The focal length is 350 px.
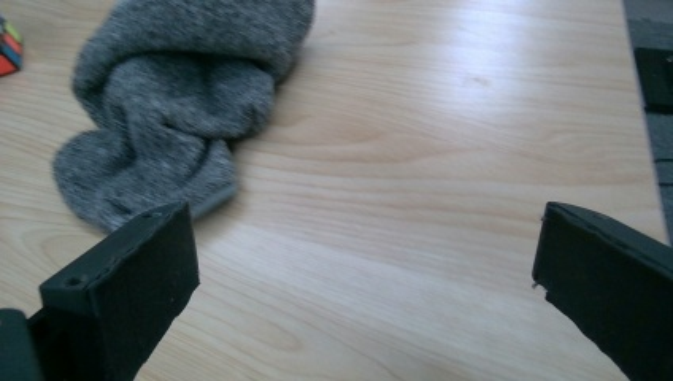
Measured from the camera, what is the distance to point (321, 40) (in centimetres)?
27.6

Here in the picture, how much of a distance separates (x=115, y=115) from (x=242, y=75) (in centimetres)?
7.3

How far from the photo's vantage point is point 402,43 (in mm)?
265

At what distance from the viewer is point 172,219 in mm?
77

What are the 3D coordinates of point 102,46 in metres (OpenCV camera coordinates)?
(-0.126, -0.077, 0.185)

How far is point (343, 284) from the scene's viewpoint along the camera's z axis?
166mm

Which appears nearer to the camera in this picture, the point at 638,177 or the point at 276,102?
the point at 638,177

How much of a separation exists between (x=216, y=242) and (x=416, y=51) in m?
0.196

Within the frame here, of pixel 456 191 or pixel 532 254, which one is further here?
pixel 456 191

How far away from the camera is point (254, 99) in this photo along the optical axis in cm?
20.6

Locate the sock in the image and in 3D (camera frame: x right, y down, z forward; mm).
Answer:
(175, 103), at (-87, -47, 188)

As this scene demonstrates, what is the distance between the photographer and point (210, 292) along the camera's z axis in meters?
0.168

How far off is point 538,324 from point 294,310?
0.356 ft

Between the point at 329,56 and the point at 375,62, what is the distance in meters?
0.036

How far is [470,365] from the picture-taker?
14.3cm

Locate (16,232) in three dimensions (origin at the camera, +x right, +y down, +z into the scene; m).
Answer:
(-0.180, 0.024, 0.194)

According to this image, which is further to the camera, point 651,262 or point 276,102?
point 276,102

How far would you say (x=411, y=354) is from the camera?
14.7 cm
